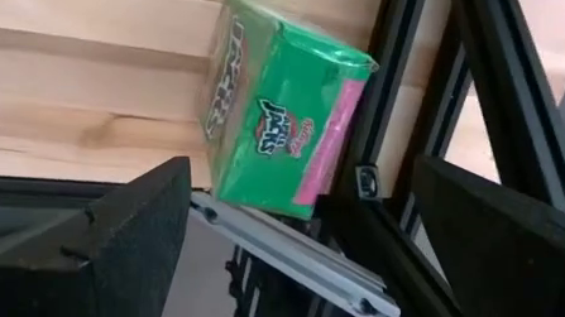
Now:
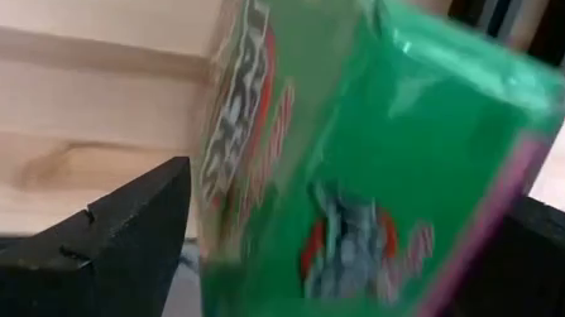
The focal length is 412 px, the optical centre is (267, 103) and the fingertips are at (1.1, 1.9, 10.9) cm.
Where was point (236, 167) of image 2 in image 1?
[228, 110]
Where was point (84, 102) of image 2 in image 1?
[126, 87]
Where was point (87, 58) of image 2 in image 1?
[131, 59]
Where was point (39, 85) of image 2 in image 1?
[97, 76]
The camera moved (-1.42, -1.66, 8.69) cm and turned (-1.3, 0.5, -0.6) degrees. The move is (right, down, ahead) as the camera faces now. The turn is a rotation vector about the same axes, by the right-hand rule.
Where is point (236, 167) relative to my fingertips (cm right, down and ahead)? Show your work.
Match in image 1: (228, 110)
Lens distortion: small
Corrected for the turn = (228, 110) rotated by (1.3, -0.5, 0.6) degrees = (224, 100)
Disparity in y = 100 - 167 = -67 px
Pixels from centre = 100 - 103 = -3 px
Depth = (focal length * move down - pixels from centre * move ahead) / disparity = (412 * (-1.66) - (-3) * 8.69) / (-67) = (-683.92 - (-26.07)) / (-67) = -657.85 / (-67) = 9.8 cm
Right of the camera = (x - centre x) * depth / focal length = (236 - 267) * 9.8 / 412 = -0.7 cm
Down from the camera = (y - centre y) * depth / focal length = (167 - 103) * 9.8 / 412 = 1.5 cm
From the fingertips = (right, down, depth) - fingertips = (-0.7, 1.5, 9.8) - (1.1, 1.9, 10.9) = (-1.8, -0.4, -1.1) cm
Would closing now pinch that exact spot? yes
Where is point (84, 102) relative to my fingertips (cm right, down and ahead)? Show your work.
Match in image 1: (126, 87)
Lens distortion: small
Corrected for the turn = (126, 87) rotated by (1.3, -0.5, 0.6) degrees = (122, 76)
Disparity in x = 122 - 84 = 38 px
Pixels from centre = 122 - 267 = -145 px
Depth = (focal length * move right - pixels from centre * move ahead) / disparity = (412 * (-1.42) - (-145) * 8.69) / 38 = (-585.04 - (-1260.05)) / 38 = 675.01 / 38 = 17.8 cm
Right of the camera = (x - centre x) * depth / focal length = (84 - 267) * 17.8 / 412 = -7.9 cm
Down from the camera = (y - centre y) * depth / focal length = (102 - 103) * 17.8 / 412 = 0.0 cm
From the fingertips = (right, down, depth) - fingertips = (-7.9, 0.0, 17.8) - (1.1, 1.9, 10.9) = (-9.0, -1.9, 6.9) cm
Would closing now pinch that exact spot? no
